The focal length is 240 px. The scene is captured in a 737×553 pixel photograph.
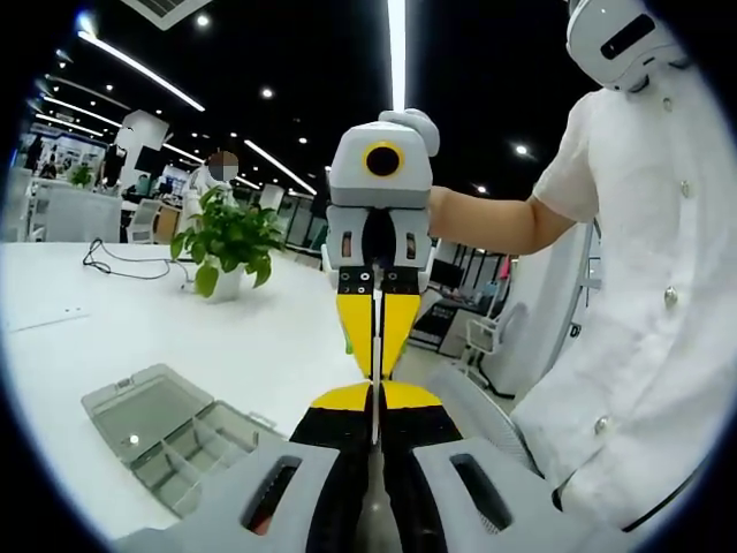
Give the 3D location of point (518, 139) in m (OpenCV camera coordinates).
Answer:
(1.863, -1.737, 2.349)

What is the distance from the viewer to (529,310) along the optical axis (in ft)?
6.63

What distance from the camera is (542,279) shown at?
1951mm

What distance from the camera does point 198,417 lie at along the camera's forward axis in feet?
0.58

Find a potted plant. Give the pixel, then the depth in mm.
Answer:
(225, 236), 554 mm

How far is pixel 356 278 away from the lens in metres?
0.15

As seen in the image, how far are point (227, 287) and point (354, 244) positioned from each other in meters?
0.60

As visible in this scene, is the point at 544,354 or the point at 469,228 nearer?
the point at 469,228

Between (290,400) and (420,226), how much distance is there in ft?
1.09

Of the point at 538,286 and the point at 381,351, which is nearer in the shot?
the point at 381,351

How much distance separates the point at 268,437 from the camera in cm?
20.7

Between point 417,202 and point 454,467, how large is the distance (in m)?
0.17

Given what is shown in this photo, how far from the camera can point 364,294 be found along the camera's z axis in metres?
0.14

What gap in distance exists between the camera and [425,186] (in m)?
0.17

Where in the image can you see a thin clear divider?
[375,355]

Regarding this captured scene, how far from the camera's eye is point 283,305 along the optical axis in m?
0.79

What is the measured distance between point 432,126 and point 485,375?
2800 millimetres

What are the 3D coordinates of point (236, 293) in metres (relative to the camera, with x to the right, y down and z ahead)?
(-0.427, 0.056, 0.671)

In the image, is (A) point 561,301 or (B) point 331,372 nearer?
(B) point 331,372
